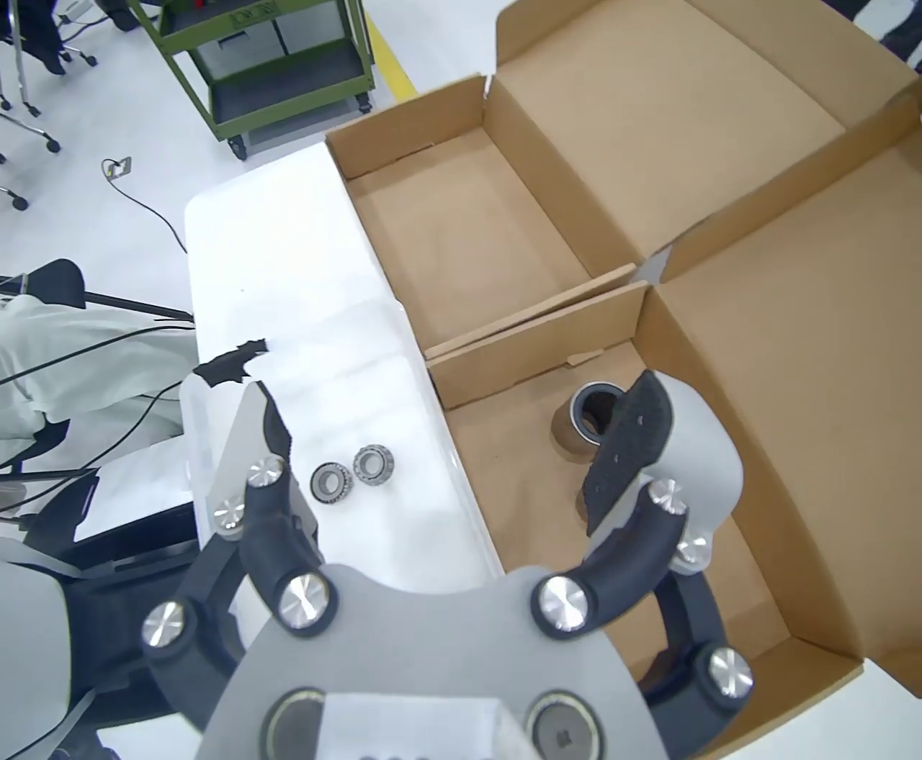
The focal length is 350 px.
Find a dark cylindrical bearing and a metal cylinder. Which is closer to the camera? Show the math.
Dark cylindrical bearing: pixel (331, 481), depth ≈ 33.3 cm
Metal cylinder: pixel (580, 423), depth ≈ 25.5 cm
Comparison: 25.5 < 33.3
Closer to the camera: metal cylinder
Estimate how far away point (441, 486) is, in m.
0.32
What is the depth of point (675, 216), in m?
0.29
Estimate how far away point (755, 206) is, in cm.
21.9
